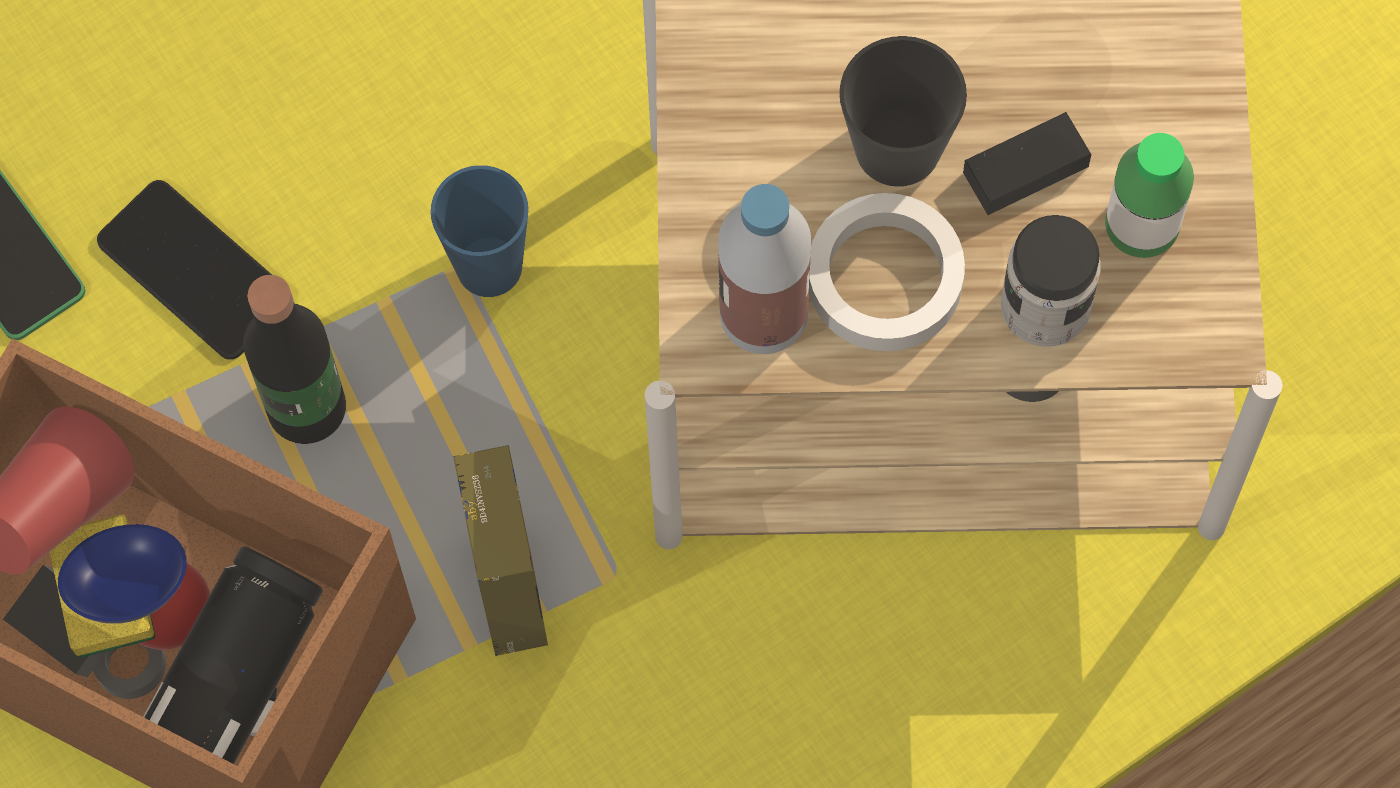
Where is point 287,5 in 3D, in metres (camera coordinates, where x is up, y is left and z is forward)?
(0.304, 0.323, 2.898)

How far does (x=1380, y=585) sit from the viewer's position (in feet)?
8.953

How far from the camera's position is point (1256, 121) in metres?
2.855

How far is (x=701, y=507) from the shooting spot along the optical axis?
2.750 metres

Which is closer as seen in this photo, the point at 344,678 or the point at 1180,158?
the point at 1180,158

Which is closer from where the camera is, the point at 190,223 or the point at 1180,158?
the point at 1180,158

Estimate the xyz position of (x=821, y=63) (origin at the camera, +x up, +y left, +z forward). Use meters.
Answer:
(0.226, -0.083, 2.535)

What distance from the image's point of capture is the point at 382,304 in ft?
9.226

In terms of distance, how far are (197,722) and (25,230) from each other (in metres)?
0.469

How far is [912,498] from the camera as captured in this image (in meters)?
2.750

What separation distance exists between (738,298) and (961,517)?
0.429m

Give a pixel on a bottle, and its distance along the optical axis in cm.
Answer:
[292, 364], 263.3 cm

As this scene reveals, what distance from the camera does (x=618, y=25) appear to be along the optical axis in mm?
2889

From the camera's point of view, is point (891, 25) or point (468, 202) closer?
point (891, 25)

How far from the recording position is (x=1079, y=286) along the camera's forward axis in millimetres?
2375

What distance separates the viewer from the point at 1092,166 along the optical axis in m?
2.507

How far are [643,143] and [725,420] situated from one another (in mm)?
329

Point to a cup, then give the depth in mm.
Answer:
(482, 227), 2810 mm

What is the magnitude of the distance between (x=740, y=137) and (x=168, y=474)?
0.495 m
